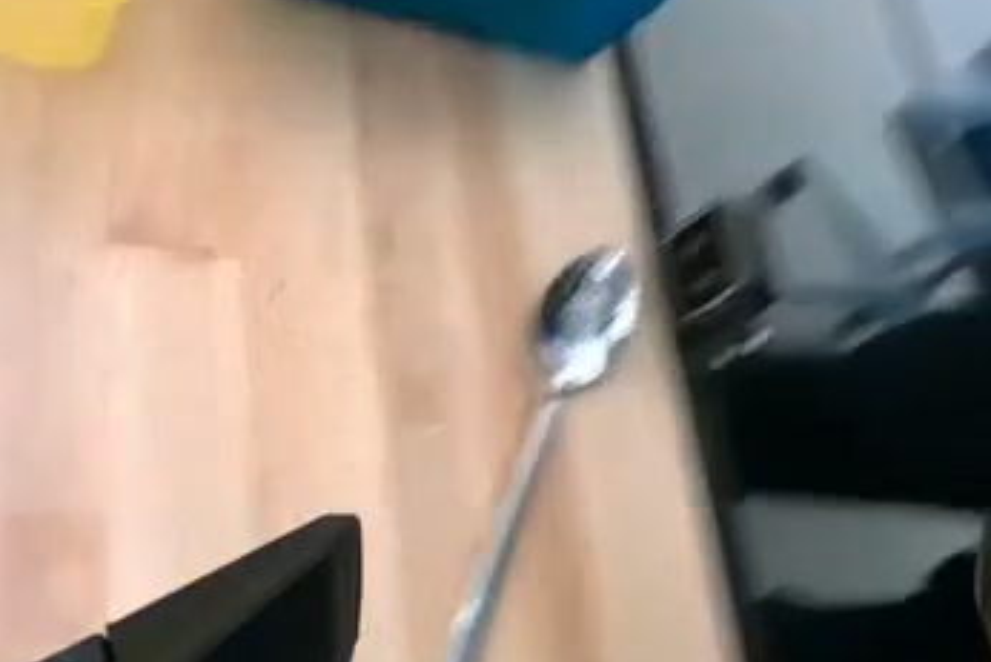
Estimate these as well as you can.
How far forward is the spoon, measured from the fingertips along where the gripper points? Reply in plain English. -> The spoon: 0.282 m.
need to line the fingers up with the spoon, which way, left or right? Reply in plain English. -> That's left.
